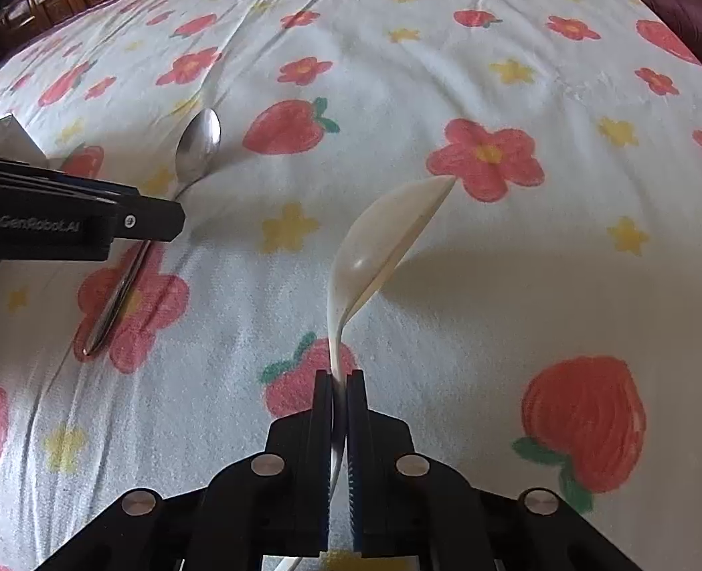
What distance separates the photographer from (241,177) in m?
0.198

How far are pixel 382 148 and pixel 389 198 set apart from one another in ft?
0.245

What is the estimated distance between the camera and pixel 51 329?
0.561 feet

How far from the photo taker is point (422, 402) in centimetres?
13.2

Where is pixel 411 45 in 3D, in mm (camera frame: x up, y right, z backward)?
(162, 42, -243)

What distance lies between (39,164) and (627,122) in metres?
0.401

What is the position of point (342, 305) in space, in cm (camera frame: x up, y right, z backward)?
(-0.6, -0.2, -12.3)

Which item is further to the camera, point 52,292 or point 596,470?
point 52,292

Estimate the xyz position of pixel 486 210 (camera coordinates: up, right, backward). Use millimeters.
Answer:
(32, 57, -166)

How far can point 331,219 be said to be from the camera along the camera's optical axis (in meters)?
0.175

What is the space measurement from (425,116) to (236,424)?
172mm

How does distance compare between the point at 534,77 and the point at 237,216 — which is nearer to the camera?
the point at 237,216

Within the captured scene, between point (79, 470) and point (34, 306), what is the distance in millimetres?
104

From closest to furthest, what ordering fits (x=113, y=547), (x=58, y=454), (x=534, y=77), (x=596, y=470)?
(x=113, y=547), (x=596, y=470), (x=58, y=454), (x=534, y=77)

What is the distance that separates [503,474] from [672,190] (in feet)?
0.532

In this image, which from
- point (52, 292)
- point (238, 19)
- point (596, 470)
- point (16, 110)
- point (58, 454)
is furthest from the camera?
point (16, 110)

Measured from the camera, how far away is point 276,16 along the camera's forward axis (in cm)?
30.3

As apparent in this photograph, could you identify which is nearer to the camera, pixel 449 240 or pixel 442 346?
pixel 442 346

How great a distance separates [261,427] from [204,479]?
2.9 centimetres

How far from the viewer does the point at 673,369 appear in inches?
4.69

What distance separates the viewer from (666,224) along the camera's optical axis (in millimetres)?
149

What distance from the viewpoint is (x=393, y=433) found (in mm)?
92

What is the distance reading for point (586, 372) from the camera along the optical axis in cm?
12.6
